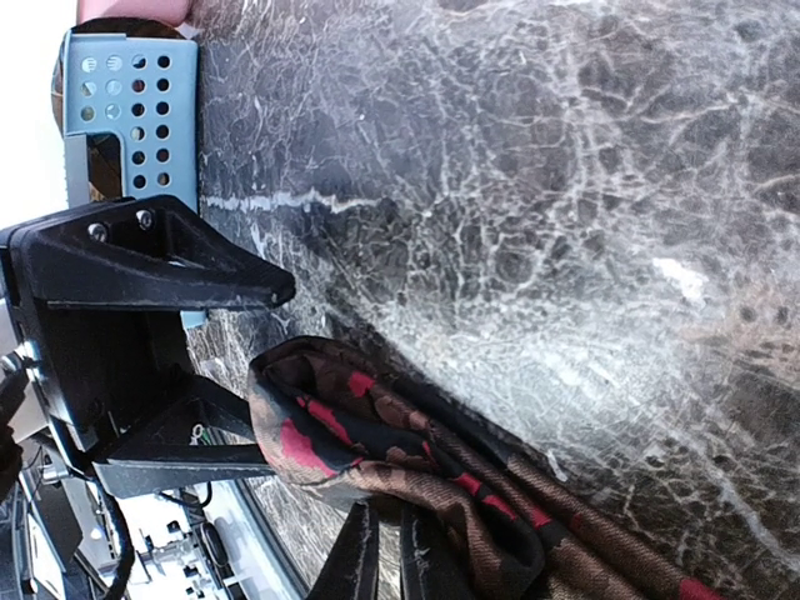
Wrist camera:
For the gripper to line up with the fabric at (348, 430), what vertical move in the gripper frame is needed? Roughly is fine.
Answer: up: 22 millimeters
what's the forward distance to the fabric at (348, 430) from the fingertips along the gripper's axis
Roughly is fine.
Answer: roughly 8 millimeters
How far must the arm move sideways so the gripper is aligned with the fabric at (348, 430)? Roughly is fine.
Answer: left: 9 millimeters
